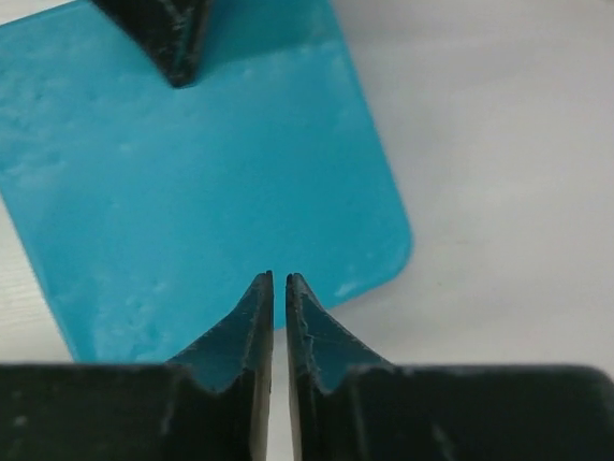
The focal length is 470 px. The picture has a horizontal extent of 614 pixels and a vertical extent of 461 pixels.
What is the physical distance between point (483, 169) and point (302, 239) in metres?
0.159

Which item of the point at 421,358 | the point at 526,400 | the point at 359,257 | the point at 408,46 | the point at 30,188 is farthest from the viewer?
the point at 421,358

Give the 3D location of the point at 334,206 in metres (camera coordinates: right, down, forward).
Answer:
(0.014, -0.012, 0.243)

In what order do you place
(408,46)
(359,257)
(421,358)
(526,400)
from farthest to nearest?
(421,358) → (408,46) → (359,257) → (526,400)

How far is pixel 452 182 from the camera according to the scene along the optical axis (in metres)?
0.324

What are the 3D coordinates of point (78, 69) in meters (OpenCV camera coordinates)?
(-0.109, -0.077, 0.214)

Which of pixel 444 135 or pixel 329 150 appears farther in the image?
pixel 444 135

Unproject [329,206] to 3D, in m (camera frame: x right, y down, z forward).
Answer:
(0.011, -0.012, 0.243)

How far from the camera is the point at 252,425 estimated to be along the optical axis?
74mm

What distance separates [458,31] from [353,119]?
0.433ft

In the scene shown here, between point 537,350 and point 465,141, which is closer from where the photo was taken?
point 465,141

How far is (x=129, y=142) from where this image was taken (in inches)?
8.69

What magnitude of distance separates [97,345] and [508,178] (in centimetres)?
28.3

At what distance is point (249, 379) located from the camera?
0.071 meters

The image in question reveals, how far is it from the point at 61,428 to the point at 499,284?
0.345 meters

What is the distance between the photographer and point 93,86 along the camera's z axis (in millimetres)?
216

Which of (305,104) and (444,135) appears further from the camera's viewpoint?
(444,135)

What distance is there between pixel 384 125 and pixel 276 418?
21.0 centimetres

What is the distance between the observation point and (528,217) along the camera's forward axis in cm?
33.8

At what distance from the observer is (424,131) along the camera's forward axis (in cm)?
31.7

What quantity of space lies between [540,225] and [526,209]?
0.017 m

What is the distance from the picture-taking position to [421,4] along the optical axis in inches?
12.19

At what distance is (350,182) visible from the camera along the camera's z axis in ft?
0.801
